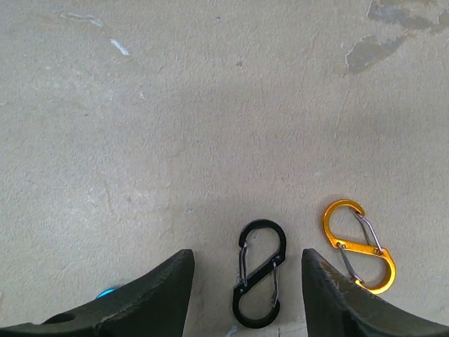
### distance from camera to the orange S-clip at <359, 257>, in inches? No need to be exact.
Roughly 6 inches.

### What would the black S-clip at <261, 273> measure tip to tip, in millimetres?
About 52 millimetres, I think.

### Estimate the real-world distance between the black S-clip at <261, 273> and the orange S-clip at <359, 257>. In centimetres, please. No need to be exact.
Close to 5 centimetres.

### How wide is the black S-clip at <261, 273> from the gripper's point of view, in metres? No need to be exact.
Somewhere near 0.02 metres.

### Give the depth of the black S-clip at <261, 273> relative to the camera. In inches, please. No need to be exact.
I'd estimate 6 inches.

